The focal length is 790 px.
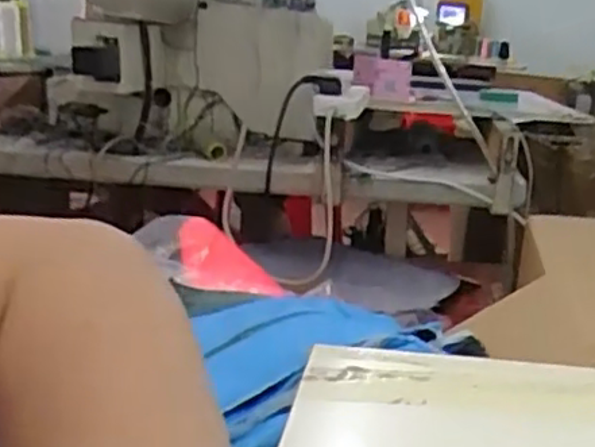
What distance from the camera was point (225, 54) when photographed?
50.85 inches

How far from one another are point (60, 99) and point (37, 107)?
0.195ft

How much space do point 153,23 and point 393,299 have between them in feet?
1.830

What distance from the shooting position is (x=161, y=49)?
135.0 cm

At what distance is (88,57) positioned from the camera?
116.3 centimetres

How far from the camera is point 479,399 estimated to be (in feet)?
1.881

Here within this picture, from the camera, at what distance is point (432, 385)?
58.7 centimetres

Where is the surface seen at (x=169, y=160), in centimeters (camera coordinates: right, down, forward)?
(-18.9, -9.6, 129.6)

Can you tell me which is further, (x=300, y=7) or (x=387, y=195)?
(x=300, y=7)

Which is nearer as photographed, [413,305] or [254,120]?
[413,305]

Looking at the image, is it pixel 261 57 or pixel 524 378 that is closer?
pixel 524 378

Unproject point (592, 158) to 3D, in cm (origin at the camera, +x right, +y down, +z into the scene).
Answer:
(67.8, -15.3, 174.1)

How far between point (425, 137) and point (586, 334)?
64.6cm

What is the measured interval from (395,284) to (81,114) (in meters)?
0.587

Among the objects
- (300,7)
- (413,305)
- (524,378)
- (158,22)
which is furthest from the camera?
(300,7)

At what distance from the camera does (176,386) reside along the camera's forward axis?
0.948ft

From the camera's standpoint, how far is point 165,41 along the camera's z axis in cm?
134.3

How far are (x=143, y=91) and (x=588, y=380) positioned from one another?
0.902 meters

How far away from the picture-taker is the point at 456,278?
1.250m

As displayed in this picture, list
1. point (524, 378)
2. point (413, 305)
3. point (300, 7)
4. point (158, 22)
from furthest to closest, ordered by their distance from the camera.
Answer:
1. point (300, 7)
2. point (158, 22)
3. point (413, 305)
4. point (524, 378)

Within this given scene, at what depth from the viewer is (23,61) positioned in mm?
1601

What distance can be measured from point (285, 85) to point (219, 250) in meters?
0.305

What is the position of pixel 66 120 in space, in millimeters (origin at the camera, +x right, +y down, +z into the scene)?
(-360, -162, 1398)
